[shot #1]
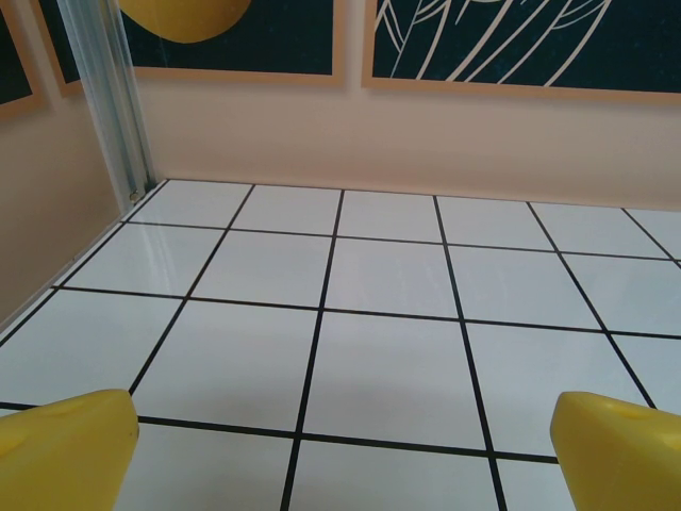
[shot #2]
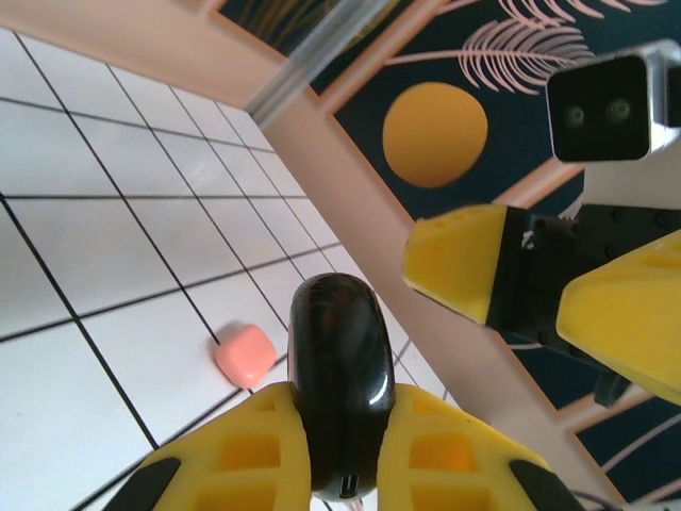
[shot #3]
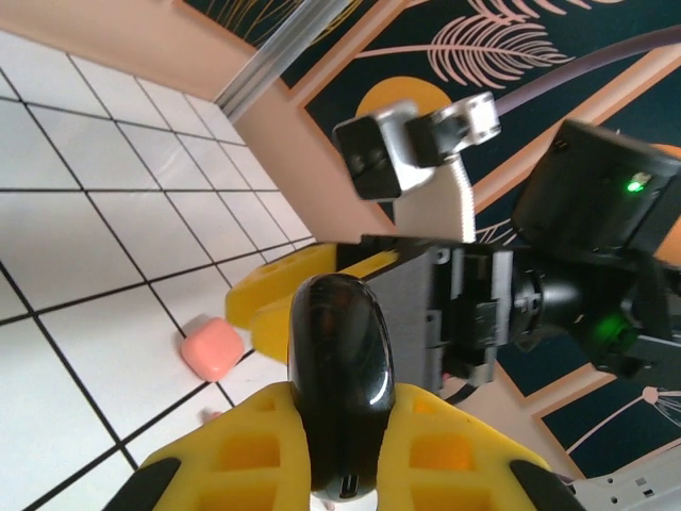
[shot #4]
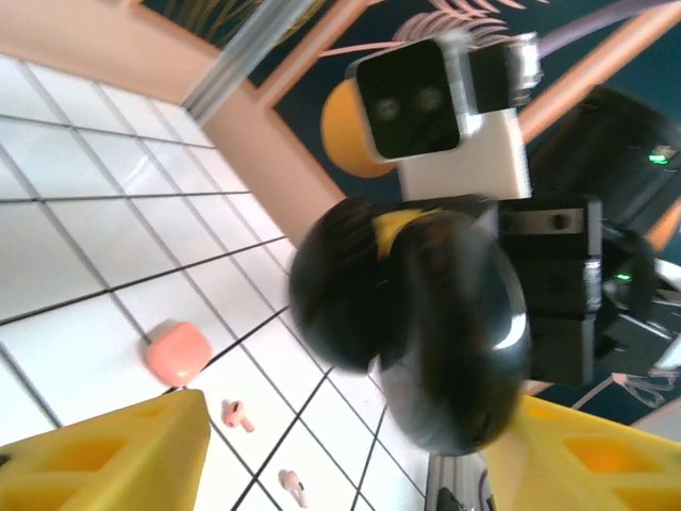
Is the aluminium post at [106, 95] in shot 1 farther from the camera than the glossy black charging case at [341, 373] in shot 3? Yep
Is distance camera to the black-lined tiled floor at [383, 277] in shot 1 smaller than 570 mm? Yep
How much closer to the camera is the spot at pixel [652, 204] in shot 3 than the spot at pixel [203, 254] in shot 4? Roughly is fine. 298 mm
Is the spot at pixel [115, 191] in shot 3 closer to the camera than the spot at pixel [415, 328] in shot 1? Nope
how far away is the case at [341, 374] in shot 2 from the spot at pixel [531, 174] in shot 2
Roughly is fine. 701 mm
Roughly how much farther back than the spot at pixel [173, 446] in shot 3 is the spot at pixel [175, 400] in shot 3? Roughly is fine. 241 mm
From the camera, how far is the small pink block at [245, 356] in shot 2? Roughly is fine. 344 mm
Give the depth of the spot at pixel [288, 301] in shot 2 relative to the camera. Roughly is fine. 483 mm
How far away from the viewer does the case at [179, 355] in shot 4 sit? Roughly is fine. 343 mm
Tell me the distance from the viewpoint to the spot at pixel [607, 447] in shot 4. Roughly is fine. 70 mm
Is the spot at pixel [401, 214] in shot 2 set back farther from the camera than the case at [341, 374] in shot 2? Yep
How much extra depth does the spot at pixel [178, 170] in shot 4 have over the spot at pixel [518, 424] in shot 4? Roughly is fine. 507 mm
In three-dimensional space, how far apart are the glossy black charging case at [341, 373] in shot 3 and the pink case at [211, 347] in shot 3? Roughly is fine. 292 mm
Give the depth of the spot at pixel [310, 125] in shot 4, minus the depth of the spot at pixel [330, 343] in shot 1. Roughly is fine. 495 mm
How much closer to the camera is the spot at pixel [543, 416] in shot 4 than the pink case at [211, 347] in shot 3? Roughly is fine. 265 mm
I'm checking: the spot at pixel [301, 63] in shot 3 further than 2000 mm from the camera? Nope
